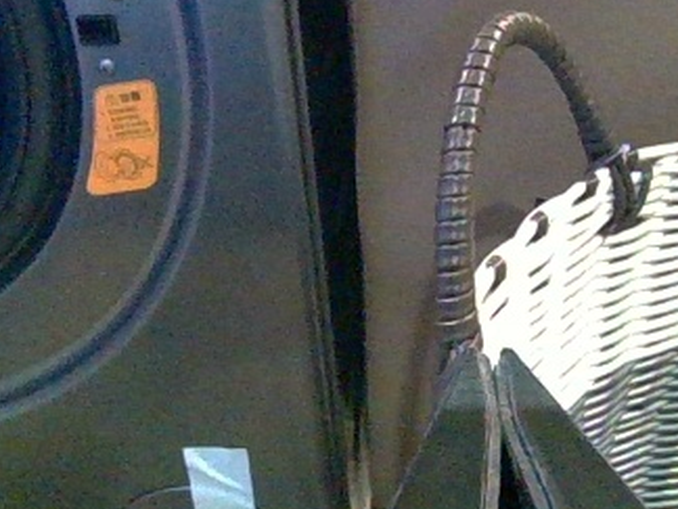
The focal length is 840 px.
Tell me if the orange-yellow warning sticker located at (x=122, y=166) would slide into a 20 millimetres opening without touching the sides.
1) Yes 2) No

2

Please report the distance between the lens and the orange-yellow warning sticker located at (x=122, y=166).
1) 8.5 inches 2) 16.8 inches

2

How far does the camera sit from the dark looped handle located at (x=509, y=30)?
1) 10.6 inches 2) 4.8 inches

1

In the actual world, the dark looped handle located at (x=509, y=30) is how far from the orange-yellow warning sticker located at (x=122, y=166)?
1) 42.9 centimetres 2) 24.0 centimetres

2

